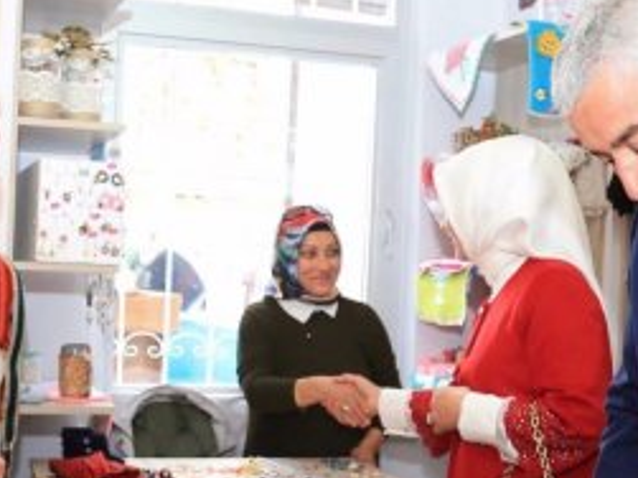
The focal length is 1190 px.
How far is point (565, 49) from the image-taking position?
1.70 meters

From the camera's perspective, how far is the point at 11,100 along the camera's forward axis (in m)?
3.88

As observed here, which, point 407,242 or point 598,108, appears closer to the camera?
point 598,108

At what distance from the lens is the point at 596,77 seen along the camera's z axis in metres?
1.64

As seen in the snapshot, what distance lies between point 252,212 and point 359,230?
0.50m

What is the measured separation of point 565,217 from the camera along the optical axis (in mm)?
2998

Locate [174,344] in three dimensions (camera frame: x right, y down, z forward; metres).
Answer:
(-0.63, 0.46, 5.17)

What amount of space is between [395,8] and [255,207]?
3.66 feet

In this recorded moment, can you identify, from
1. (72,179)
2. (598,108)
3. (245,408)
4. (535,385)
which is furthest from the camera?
(245,408)

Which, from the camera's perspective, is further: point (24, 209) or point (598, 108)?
point (24, 209)

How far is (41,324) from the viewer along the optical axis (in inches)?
182

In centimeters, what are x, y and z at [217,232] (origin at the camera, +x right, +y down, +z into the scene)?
(-45, -2, 529)

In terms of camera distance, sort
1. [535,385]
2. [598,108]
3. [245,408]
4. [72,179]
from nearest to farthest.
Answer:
[598,108]
[535,385]
[72,179]
[245,408]

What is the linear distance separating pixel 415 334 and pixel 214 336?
901mm

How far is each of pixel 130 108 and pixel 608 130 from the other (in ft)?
12.2

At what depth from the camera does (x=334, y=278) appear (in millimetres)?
4339

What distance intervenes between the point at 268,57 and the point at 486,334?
8.64 feet

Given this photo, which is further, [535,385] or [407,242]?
[407,242]

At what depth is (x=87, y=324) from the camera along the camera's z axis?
469 centimetres

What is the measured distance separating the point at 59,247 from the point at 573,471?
6.28ft

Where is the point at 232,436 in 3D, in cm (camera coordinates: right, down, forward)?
(-35, 80, 480)

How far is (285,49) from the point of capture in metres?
5.33

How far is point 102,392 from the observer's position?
15.7 ft
